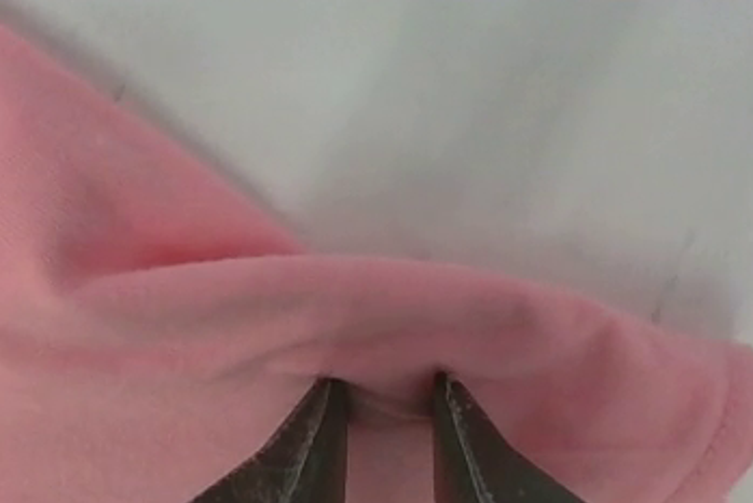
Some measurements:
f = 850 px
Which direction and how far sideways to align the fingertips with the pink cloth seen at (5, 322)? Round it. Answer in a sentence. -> The side offset from the fingertips to the pink cloth seen at (5, 322) works out to 0.06m left.
